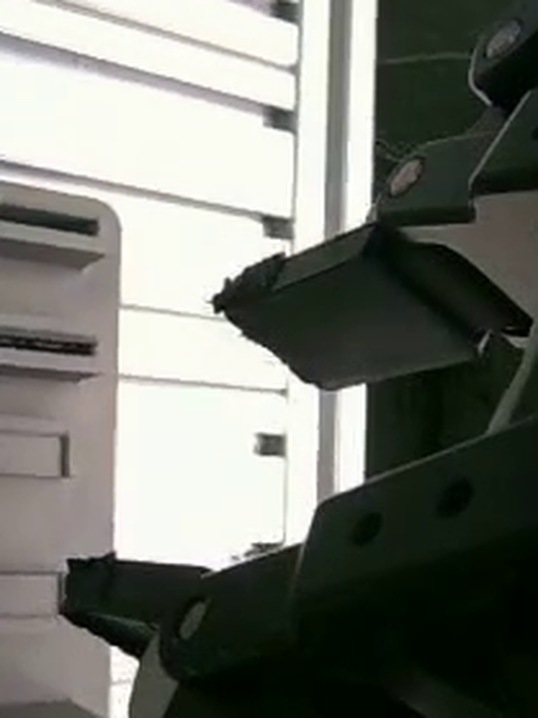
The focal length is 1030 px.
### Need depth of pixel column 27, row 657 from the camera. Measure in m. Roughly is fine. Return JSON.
{"value_m": 0.31}

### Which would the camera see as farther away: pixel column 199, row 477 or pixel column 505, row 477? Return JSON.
{"value": "pixel column 199, row 477"}

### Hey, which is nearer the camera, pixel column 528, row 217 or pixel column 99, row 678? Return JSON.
{"value": "pixel column 528, row 217"}

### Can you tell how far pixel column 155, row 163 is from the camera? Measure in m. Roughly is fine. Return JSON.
{"value_m": 0.36}

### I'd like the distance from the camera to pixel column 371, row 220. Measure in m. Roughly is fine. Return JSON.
{"value_m": 0.13}

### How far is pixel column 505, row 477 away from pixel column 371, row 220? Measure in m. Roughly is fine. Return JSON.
{"value_m": 0.06}

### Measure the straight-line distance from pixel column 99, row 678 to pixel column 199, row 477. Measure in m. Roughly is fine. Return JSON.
{"value_m": 0.08}

